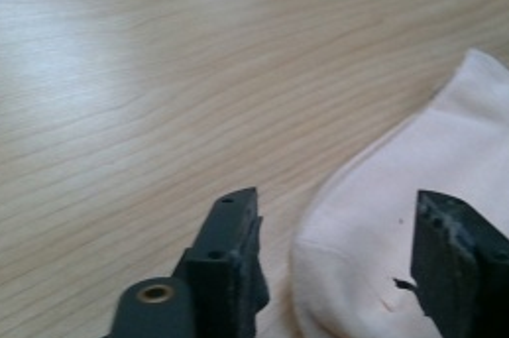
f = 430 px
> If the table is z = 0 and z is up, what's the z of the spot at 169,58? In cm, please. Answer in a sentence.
It's 0.0 cm up.
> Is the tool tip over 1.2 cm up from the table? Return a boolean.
True
